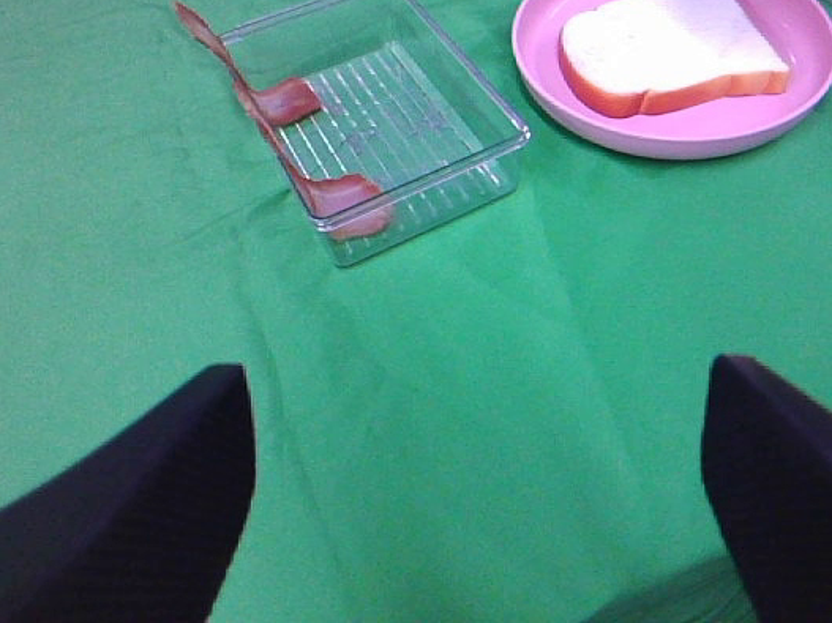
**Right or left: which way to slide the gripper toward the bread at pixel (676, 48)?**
right

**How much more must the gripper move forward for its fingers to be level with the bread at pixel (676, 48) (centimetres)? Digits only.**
41.4

